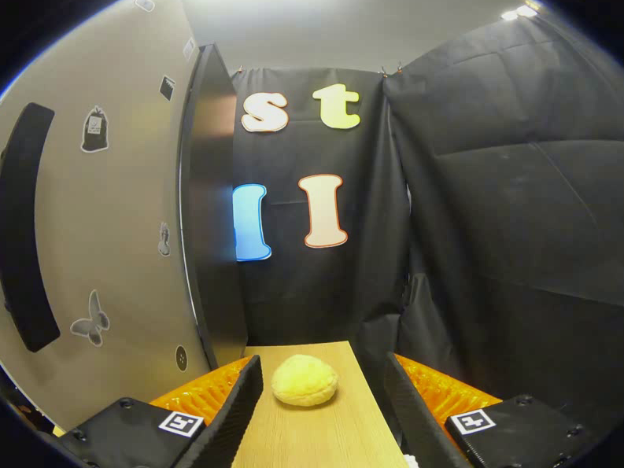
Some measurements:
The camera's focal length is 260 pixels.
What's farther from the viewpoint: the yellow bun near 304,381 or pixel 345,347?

Pixel 345,347 is the more distant one.

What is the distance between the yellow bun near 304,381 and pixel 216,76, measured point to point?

Just about 78.3cm.

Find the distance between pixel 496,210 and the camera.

Pixel 496,210 sits about 50.4cm away.

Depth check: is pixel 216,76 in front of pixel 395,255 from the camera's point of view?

yep

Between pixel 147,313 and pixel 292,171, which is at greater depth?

Pixel 292,171.

